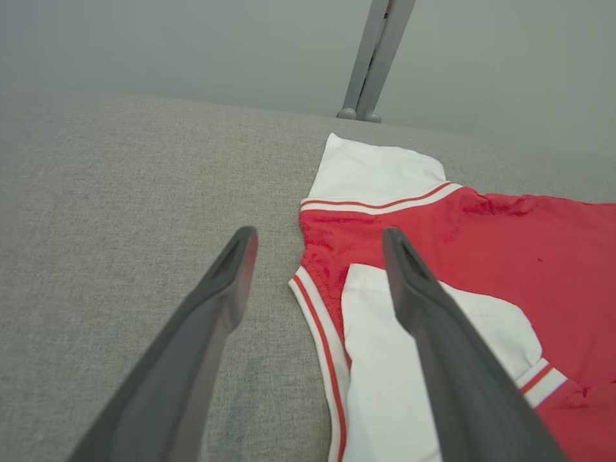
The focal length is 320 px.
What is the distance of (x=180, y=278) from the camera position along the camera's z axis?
0.659 ft

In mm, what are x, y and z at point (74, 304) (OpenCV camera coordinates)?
(-135, 43, 180)

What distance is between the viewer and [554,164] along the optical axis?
416 millimetres

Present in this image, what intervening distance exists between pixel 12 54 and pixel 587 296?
857 millimetres

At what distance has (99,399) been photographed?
15.4 cm

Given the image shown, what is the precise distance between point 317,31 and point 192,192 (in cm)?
46.2

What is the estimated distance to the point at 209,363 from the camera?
7.1 cm

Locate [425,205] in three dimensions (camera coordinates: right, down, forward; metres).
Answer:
(0.105, -0.024, 0.274)

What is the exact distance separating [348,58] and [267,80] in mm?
163

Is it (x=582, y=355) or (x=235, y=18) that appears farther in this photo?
(x=235, y=18)

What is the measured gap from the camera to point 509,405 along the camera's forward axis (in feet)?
0.19

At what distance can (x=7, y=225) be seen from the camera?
20.5 cm

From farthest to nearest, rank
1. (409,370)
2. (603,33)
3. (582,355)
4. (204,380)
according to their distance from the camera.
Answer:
(603,33) > (582,355) > (409,370) > (204,380)

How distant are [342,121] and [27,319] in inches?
13.95

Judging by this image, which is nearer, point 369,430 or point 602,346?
point 369,430

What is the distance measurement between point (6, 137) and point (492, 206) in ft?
1.46

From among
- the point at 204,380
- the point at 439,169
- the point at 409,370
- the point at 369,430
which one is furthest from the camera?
the point at 439,169

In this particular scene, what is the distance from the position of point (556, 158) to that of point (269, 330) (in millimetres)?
488

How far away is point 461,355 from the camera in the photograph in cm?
6.9

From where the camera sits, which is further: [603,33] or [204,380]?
[603,33]

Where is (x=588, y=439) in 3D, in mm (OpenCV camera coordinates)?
(161, 121, 171)

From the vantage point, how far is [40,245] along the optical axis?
199 mm

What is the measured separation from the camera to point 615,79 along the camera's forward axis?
2.288ft
